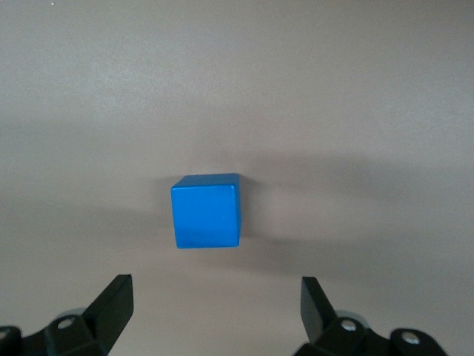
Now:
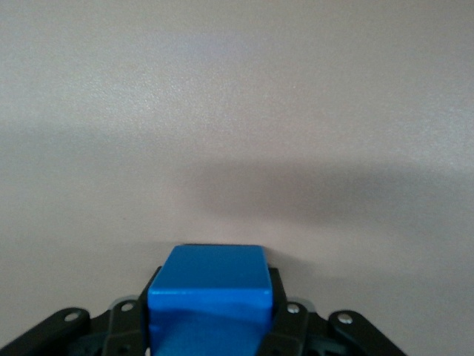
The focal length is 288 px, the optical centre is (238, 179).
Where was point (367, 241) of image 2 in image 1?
[293, 169]
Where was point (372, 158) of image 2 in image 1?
[295, 119]
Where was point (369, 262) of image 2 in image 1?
[294, 182]
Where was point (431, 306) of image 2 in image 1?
[330, 207]
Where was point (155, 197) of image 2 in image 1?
[165, 144]
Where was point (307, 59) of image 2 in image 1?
[256, 59]
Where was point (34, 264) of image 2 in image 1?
[87, 189]
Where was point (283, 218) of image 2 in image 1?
[243, 156]
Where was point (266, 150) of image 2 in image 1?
[233, 114]
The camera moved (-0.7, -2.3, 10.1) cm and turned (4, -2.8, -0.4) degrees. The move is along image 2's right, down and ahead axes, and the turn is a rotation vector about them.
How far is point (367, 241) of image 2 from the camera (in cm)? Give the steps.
Match in image 1: (293, 169)
Lens distortion: small
Without the rotation = (293, 169) rotated by (-4, 2.8, 0.4) degrees = (308, 190)
Disparity in x = 308 - 367 = -59 px
Pixels from centre = 308 - 238 = 70 px
Depth = (focal length * move right - pixels from centre * move ahead) / disparity = (288 * (-0.7) - 70 * 10.1) / (-59) = (-201.6 - 707) / (-59) = -908.6 / (-59) = 15.4 cm
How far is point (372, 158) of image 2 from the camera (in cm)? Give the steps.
Match in image 1: (295, 119)
Lens distortion: small
Without the rotation = (295, 119) rotated by (-4, 2.8, 0.4) degrees = (309, 140)
Disparity in x = 309 - 372 = -63 px
Pixels from centre = 309 - 238 = 71 px
Depth = (focal length * move right - pixels from centre * move ahead) / disparity = (288 * (-0.7) - 71 * 10.1) / (-63) = (-201.6 - 717.1) / (-63) = -918.7 / (-63) = 14.6 cm
